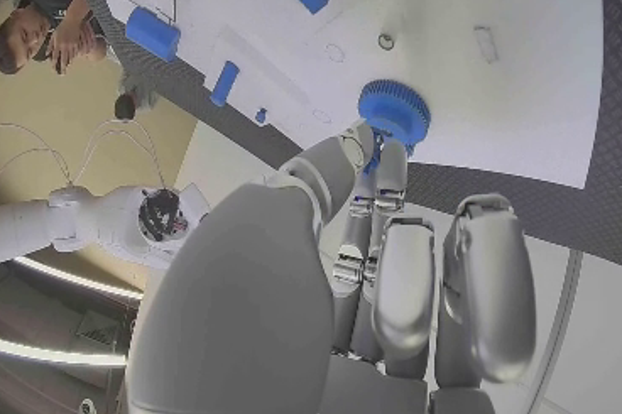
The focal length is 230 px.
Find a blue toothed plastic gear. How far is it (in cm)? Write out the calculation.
Position in the image: (391, 108)
Endpoints: (362, 89), (426, 131)
Size in pixels = sqrt((426 - 362)**2 + (131 - 89)**2) = 77 px
Physical size ~ 5.9 cm
Depth = focal length * physical size / size in pixels = 230 * 5.9 / 77 = 17.6 cm
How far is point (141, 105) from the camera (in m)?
1.912
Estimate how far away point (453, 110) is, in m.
0.141
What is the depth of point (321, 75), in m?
0.192
